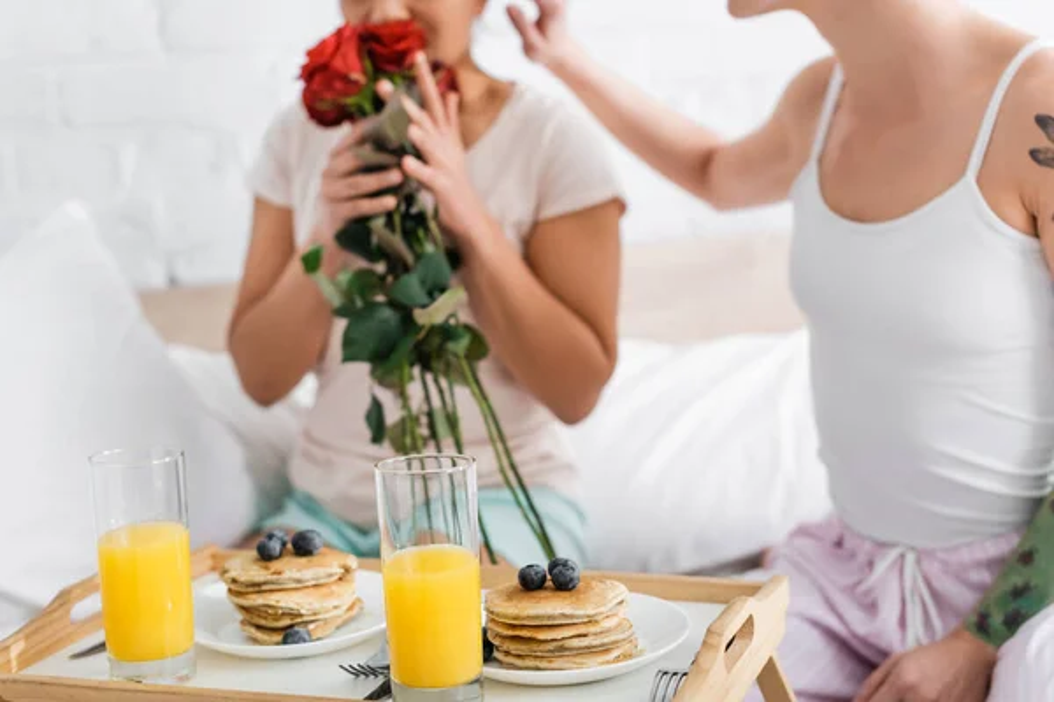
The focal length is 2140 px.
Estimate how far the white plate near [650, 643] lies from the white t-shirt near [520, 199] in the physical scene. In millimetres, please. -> around 651 millimetres
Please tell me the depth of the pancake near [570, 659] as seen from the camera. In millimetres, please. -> around 1476 millimetres
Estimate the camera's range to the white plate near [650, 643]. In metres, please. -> around 1.536 metres
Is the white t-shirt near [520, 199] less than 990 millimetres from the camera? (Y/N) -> N
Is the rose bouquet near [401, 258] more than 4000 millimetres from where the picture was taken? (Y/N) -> N
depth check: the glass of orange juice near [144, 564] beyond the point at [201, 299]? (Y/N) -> N
